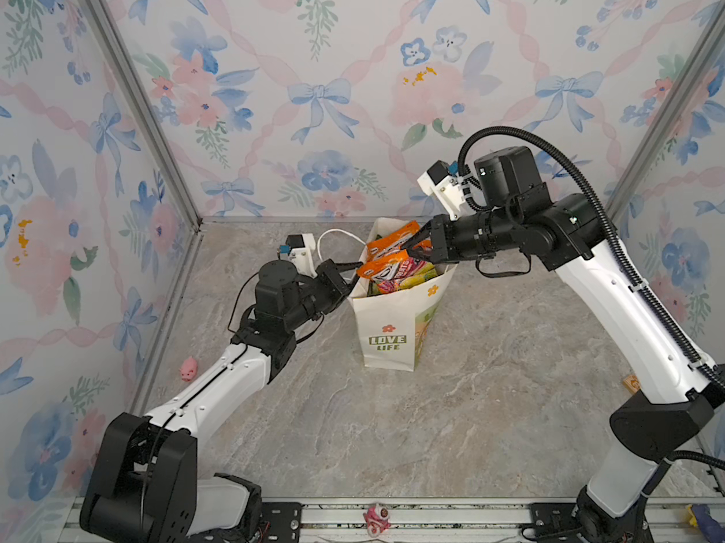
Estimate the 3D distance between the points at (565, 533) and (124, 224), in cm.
105.4
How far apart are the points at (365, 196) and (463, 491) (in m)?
0.760
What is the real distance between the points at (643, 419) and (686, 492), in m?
0.498
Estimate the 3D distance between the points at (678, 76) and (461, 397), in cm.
84.1
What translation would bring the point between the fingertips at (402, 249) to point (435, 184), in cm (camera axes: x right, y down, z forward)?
4.3, -9.1, -5.5
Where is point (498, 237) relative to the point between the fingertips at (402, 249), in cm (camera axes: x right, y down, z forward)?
11.6, -1.2, -11.7
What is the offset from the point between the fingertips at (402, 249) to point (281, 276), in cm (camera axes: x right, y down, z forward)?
-18.3, 4.0, -3.4
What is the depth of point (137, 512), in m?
0.425
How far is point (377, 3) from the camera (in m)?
0.847
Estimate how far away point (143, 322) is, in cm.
100.9
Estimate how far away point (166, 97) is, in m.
0.980
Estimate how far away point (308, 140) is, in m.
1.079
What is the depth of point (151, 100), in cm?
98.3
